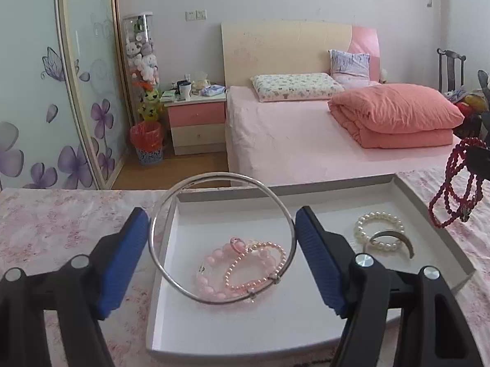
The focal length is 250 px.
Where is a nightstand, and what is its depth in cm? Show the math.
Pixel: (197, 120)
Edges: (194, 95), (199, 152)
Size in the image = √((199 − 194)² + (152 − 95)²) = 57 px
Actual size ≈ 45.7 cm
Distance = focal length × actual size ÷ size in the image = 250 × 45.7 ÷ 57 = 200.4 cm
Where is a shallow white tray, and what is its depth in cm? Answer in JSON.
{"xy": [288, 318], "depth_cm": 18.3}
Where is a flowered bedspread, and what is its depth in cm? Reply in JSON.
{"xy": [31, 229], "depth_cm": 29.0}
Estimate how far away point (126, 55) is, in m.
1.977
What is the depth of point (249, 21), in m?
1.892
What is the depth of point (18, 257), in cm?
23.7
